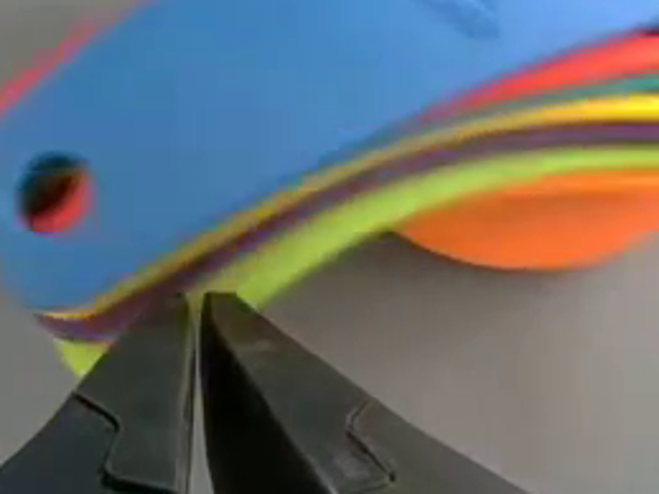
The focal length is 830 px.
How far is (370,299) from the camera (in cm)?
16.2

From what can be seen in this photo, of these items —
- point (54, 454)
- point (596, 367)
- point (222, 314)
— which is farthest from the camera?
point (596, 367)

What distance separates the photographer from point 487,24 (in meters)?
0.10

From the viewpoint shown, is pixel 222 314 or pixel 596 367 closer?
pixel 222 314

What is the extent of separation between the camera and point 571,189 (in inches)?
4.89

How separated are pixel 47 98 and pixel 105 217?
1.8 centimetres

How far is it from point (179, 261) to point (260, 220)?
0.037 feet

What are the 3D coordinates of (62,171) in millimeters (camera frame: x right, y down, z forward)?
(-34, -10, 103)

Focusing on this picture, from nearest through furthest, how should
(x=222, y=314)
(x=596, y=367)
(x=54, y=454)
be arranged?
(x=54, y=454), (x=222, y=314), (x=596, y=367)

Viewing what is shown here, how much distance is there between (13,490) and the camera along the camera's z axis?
57 millimetres

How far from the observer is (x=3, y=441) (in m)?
0.14

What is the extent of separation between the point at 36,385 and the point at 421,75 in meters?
0.09

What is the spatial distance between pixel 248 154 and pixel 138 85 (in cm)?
1.7

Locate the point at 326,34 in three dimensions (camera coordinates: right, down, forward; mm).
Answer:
(-1, -26, 102)

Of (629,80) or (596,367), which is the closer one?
(629,80)

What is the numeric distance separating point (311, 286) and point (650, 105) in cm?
6.9

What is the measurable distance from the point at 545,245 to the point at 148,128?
0.08 meters

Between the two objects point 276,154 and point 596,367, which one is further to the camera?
point 596,367

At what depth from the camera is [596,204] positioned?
5.22 inches

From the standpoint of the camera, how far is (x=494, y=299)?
166 mm

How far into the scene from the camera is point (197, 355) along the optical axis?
9.2 centimetres

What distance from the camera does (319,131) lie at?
0.10m

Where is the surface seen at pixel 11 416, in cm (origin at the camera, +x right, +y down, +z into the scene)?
(-5.7, 3.1, 14.2)
